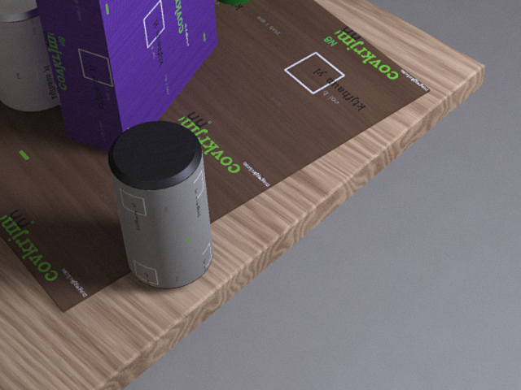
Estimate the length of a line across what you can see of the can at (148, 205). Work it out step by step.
True size ≈ 6.3 cm
Opposite edges: (118, 209), (206, 199)
Size in pixels = √((206 − 118)² + (209 − 199)²) = 89 px
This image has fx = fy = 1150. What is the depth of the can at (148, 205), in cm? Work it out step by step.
Distance = focal length × true size / size in pixels = 1150 × 6.3 / 89 = 81.4 cm
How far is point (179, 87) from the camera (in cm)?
101.4
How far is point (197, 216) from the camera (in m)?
0.83
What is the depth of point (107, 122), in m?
0.94
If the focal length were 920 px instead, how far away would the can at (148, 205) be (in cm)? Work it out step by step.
Distance = focal length × true size / size in pixels = 920 × 6.3 / 89 = 65.1 cm
